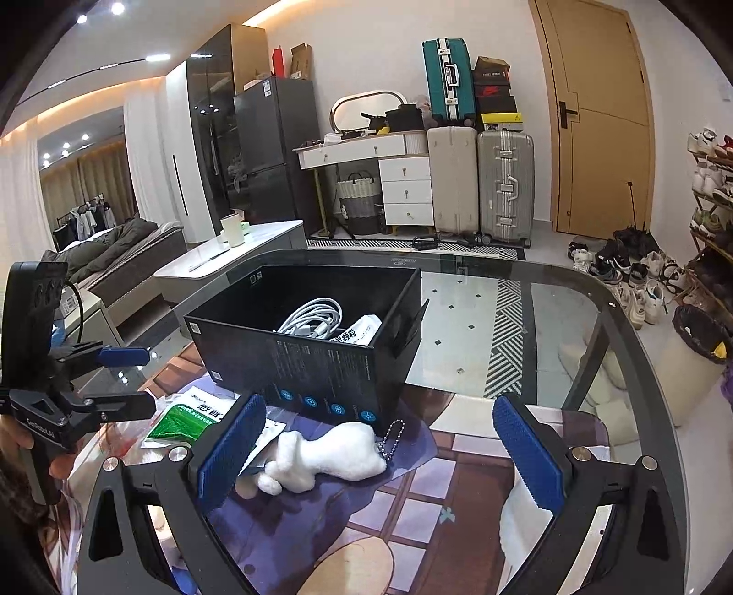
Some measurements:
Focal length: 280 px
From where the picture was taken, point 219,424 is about 8 cm away.
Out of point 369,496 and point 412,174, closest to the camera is point 369,496.
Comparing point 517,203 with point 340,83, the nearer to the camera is point 517,203.
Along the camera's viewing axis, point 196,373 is 25 cm out.
